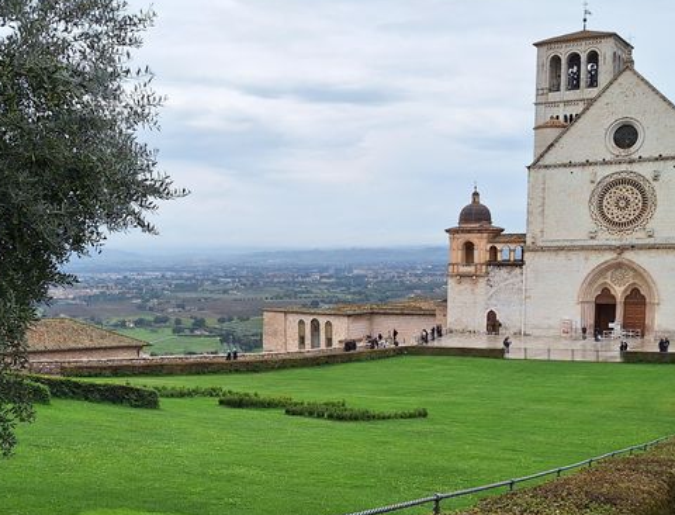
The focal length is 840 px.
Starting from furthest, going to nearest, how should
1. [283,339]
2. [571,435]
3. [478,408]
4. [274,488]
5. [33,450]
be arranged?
[283,339] > [478,408] > [571,435] > [33,450] > [274,488]

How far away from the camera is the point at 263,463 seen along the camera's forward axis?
1626 cm

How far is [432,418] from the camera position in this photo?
2516 cm

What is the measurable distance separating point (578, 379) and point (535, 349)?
13.9 meters

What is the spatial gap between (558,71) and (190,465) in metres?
59.7

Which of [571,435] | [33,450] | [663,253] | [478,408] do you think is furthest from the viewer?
[663,253]

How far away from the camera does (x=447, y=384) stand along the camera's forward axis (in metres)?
36.3

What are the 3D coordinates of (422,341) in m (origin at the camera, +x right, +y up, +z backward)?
(5.78, -5.76, -57.30)

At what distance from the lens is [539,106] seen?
68.5 meters

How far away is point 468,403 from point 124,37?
905 inches

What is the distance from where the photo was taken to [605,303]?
56.6m

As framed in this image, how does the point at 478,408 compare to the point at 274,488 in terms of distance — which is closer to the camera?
the point at 274,488

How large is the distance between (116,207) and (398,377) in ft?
104

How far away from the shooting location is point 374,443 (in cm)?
1972

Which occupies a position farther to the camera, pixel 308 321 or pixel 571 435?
pixel 308 321

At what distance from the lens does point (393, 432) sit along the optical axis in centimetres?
2183

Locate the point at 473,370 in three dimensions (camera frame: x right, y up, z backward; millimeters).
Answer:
(6806, -5729, -42252)

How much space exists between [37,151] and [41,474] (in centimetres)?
879

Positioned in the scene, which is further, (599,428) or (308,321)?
(308,321)

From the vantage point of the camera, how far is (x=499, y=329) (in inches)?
2302

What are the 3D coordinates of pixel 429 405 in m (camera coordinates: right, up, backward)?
(3.14, -5.09, -28.56)

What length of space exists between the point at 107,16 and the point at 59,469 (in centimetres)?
922

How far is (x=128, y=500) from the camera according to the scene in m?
12.7
